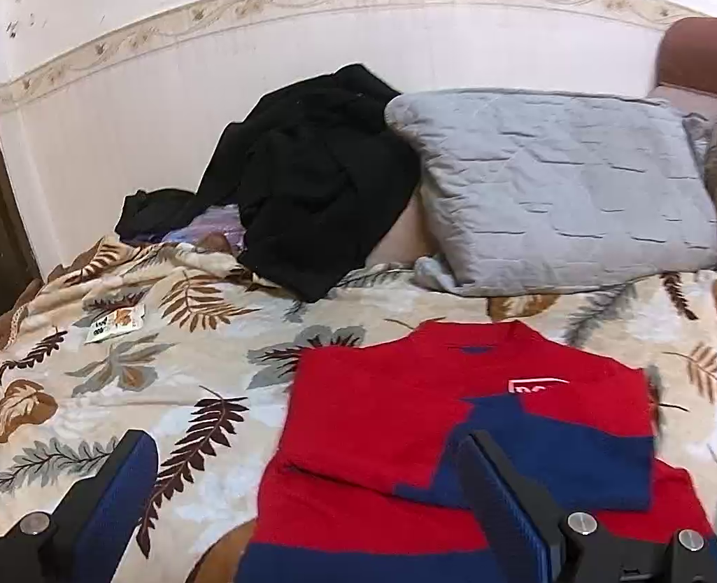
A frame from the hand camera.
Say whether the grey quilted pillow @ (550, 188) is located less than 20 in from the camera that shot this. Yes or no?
no
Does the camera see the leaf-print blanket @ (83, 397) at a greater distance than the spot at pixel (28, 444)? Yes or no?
yes
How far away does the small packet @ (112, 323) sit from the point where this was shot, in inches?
23.4 in
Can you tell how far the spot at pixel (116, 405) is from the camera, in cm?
43.6 cm
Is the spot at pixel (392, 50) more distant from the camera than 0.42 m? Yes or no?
yes
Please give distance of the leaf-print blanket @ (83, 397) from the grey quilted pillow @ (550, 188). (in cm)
71.6 cm
